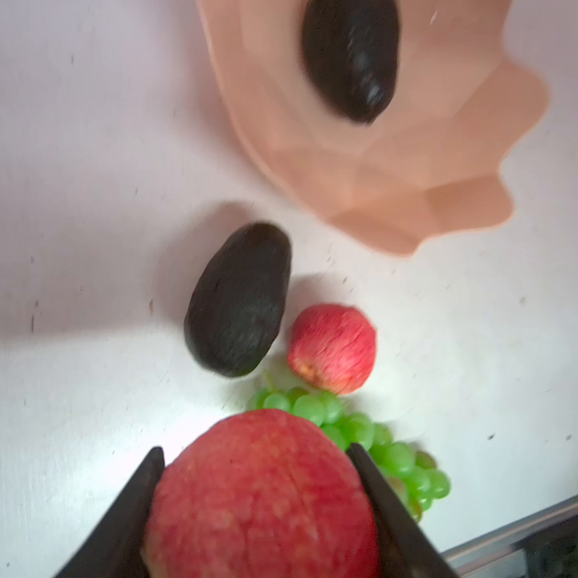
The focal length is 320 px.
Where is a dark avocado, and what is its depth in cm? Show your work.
Position in the image: (236, 300)
Opposite edges: (217, 373), (263, 221)
Size in the image = √((263 - 217)² + (373 - 221)²) = 159 px
Actual size ≈ 8.7 cm
Depth = focal length · actual size / size in the image = 320 · 8.7 / 159 = 17.5 cm
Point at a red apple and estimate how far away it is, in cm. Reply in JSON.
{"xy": [259, 505], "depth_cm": 6.2}
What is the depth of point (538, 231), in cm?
32.1
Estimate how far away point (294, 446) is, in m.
0.07
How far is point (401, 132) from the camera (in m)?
0.26
